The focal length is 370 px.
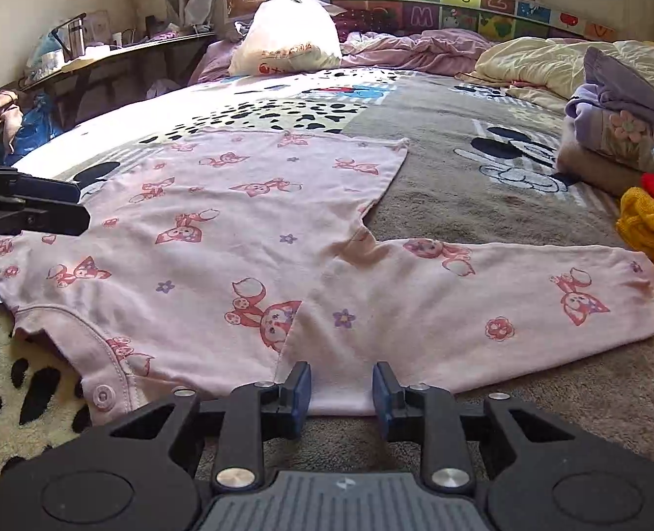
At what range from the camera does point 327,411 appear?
0.14 m

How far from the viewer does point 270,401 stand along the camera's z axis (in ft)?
0.31

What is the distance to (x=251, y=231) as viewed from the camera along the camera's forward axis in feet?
0.80

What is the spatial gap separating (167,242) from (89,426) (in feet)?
0.46

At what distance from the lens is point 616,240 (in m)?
0.24

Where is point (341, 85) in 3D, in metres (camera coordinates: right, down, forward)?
(0.031, -0.428, 0.794)

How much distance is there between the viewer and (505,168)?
0.36 metres

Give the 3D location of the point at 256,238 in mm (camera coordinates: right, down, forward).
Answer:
(-46, -18, 238)

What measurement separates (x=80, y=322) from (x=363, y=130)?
38.6 centimetres

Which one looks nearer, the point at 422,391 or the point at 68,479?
the point at 68,479

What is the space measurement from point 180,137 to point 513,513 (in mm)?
535

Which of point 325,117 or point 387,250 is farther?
point 325,117

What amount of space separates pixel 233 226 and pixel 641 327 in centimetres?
27.3

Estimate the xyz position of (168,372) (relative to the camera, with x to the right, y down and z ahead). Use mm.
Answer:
(-72, 47, 150)

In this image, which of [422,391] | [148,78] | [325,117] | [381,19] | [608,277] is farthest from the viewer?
[148,78]

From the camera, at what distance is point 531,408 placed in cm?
7.3

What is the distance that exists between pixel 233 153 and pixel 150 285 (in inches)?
8.62

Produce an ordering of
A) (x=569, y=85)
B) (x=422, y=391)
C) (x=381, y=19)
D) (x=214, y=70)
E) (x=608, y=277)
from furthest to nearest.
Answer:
(x=381, y=19)
(x=214, y=70)
(x=569, y=85)
(x=608, y=277)
(x=422, y=391)

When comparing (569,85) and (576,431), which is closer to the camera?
(576,431)

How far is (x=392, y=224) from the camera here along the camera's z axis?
25.5 centimetres

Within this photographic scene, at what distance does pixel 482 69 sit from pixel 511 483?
1.21m

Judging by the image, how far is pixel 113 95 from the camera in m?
1.76

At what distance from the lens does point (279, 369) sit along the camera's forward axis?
15.5 centimetres
